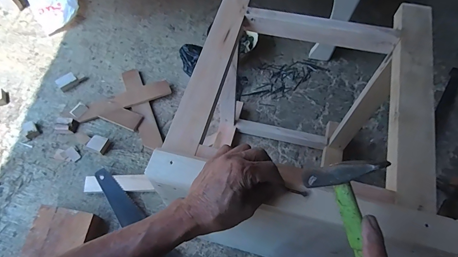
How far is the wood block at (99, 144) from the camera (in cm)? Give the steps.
Edge pixels: (88, 139), (108, 148)
Real span ≈ 6.9 cm
Apparent span = √((108 − 88)² + (148 − 139)²) = 22 px
Focal length ≈ 280 px
Depth = focal length × real span ÷ apparent span = 280 × 6.9 ÷ 22 = 87.8 cm
